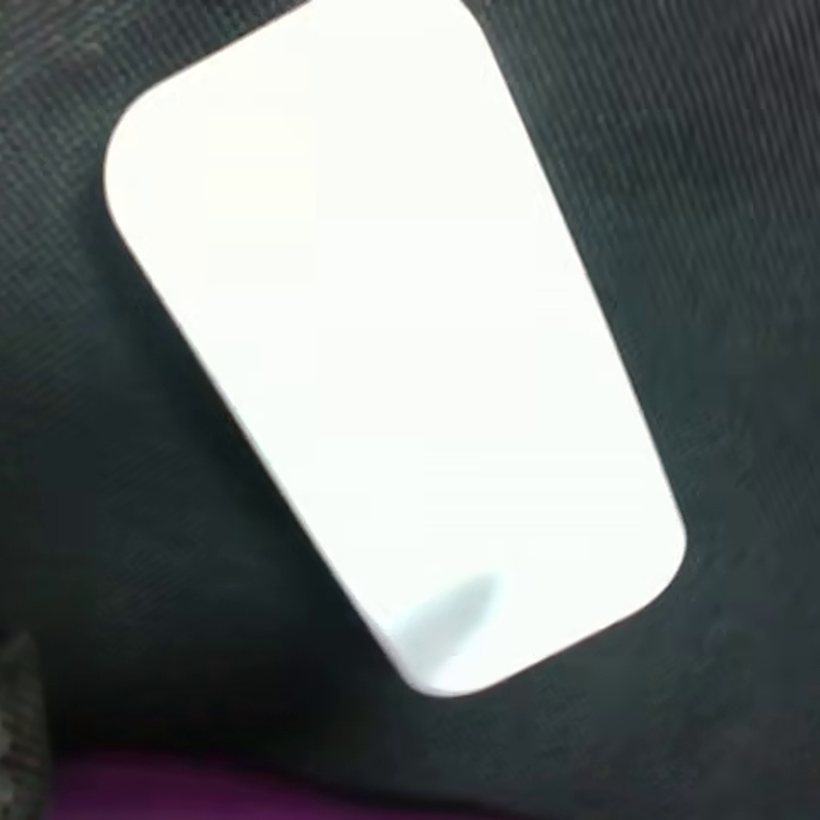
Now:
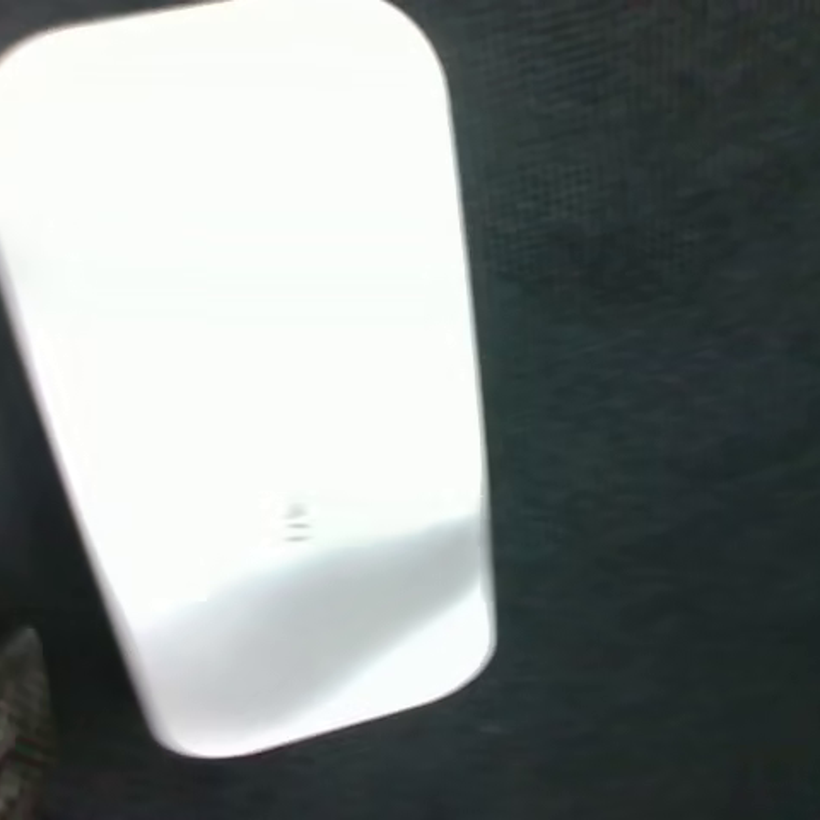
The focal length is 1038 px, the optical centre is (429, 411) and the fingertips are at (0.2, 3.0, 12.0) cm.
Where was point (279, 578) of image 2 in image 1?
[485, 531]
